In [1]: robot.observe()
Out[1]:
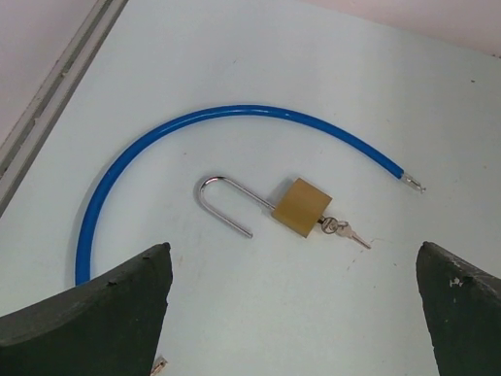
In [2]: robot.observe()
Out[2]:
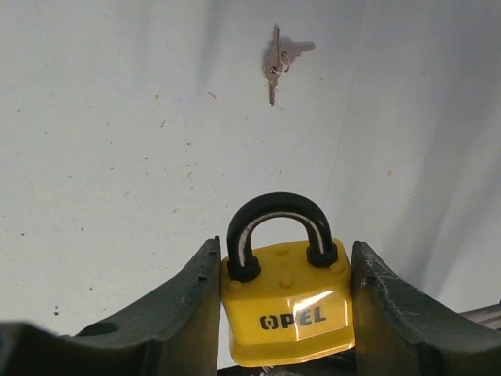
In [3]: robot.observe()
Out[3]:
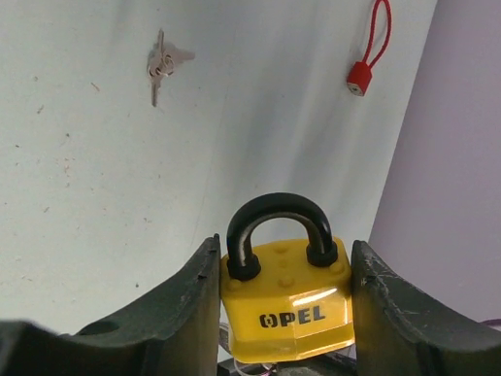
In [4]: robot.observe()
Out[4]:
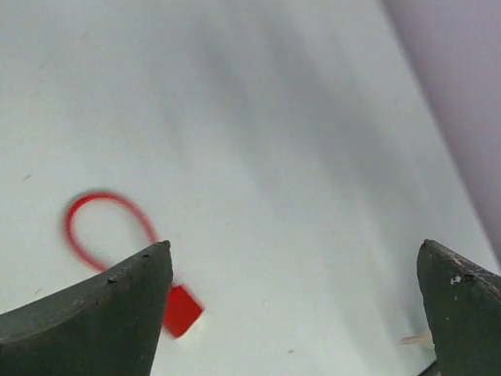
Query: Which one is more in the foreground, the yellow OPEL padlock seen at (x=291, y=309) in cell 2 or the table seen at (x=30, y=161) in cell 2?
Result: The yellow OPEL padlock
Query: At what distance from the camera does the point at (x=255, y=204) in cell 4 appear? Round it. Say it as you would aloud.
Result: Forty-five centimetres
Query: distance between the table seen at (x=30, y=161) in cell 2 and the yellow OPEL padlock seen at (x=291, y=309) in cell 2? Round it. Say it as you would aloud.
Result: Nineteen centimetres
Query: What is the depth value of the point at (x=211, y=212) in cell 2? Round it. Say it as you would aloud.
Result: Thirty-two centimetres
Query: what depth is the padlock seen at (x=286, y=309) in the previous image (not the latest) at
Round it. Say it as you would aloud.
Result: Fourteen centimetres
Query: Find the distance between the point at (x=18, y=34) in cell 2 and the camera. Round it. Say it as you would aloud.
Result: Twenty-three centimetres
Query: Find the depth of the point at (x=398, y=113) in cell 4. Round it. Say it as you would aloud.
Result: Sixty-eight centimetres
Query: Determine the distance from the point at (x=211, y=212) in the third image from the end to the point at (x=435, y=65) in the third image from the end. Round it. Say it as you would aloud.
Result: Twenty-four centimetres
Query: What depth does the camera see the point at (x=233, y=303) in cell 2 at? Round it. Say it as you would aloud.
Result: Fourteen centimetres
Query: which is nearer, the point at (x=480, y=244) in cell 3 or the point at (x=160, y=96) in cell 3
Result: The point at (x=160, y=96) in cell 3
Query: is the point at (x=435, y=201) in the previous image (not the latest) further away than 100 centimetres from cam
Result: Nope
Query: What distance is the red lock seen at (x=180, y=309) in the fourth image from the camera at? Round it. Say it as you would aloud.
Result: Thirty-five centimetres
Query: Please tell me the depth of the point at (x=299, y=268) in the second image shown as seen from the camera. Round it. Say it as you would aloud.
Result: Fourteen centimetres
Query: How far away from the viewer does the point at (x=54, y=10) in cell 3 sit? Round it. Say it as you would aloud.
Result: Twenty-five centimetres
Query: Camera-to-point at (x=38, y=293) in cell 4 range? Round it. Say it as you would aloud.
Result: Thirty-two centimetres
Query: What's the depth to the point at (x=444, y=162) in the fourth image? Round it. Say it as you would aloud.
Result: Seventy-one centimetres
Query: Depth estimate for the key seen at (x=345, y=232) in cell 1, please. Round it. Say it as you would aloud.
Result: Forty-five centimetres
